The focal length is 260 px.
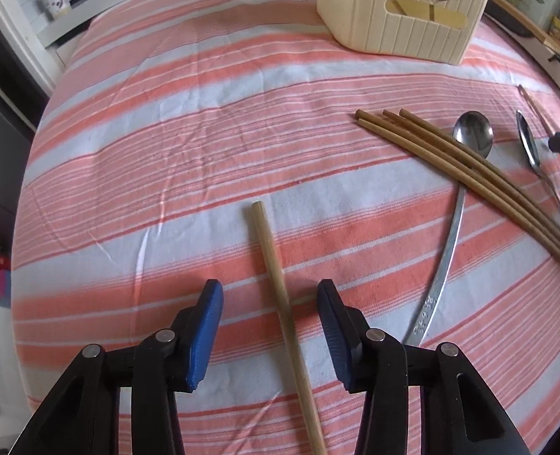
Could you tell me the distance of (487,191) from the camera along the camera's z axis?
13.6 centimetres

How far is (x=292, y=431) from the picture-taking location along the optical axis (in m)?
0.10

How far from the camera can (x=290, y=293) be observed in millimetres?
124

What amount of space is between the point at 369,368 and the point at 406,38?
260 millimetres

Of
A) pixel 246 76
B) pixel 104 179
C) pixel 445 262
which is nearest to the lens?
pixel 445 262

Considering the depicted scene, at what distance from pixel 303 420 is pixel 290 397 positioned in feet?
0.05

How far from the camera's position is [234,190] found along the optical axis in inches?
5.68

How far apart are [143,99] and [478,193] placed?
0.27 metres

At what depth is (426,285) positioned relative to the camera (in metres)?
0.12

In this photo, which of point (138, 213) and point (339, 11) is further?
point (339, 11)

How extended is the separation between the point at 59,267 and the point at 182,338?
0.430 ft

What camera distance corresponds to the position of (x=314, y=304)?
0.402 ft

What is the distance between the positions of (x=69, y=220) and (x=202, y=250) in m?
0.11

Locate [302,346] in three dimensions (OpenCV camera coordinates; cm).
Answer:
(1.1, 5.8, 11.5)

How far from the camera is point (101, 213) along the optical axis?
14.2 centimetres

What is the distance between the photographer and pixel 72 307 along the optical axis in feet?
0.39

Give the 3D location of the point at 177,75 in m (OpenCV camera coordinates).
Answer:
(-0.089, -0.133, 0.184)

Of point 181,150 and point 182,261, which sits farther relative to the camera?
point 181,150

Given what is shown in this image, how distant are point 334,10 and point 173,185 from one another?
0.22 meters

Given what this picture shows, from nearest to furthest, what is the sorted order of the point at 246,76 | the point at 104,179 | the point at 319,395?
the point at 319,395
the point at 104,179
the point at 246,76

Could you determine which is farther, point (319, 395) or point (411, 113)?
point (411, 113)

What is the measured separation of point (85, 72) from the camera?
20.8 centimetres

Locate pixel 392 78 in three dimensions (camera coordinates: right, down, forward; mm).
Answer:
(98, -127, 179)
